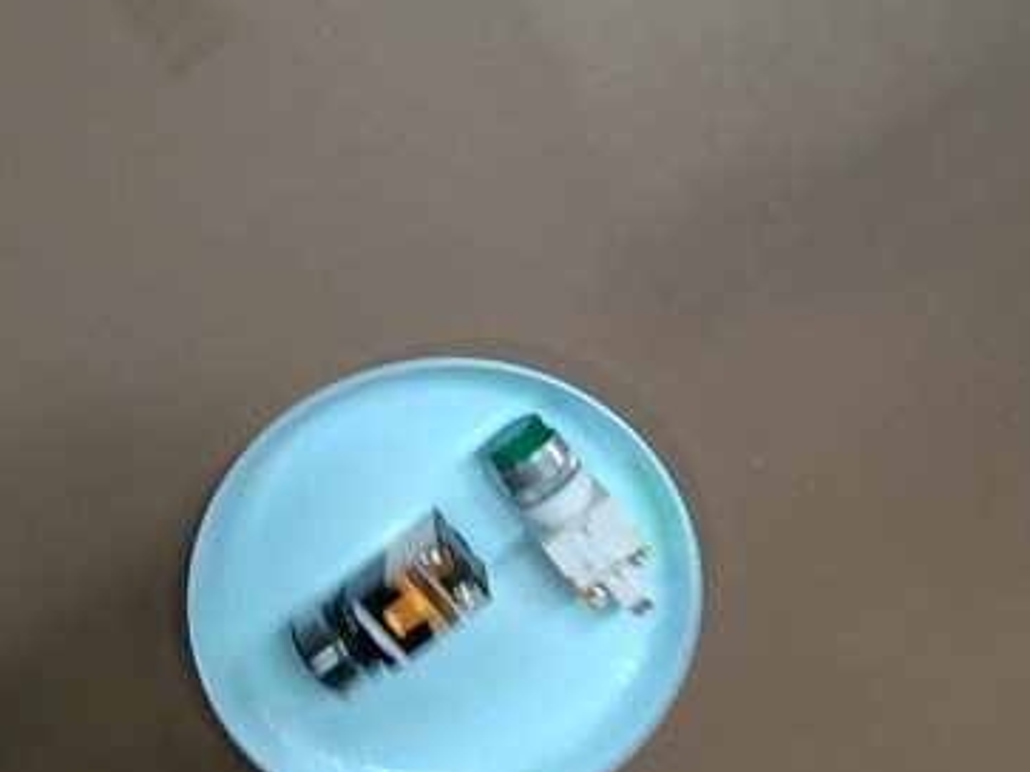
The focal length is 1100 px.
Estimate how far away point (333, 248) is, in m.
0.37
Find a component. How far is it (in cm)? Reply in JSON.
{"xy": [585, 532], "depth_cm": 37.8}
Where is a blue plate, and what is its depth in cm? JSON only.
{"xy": [534, 696], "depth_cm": 43.2}
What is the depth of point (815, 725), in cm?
45.9
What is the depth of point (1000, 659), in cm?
46.3
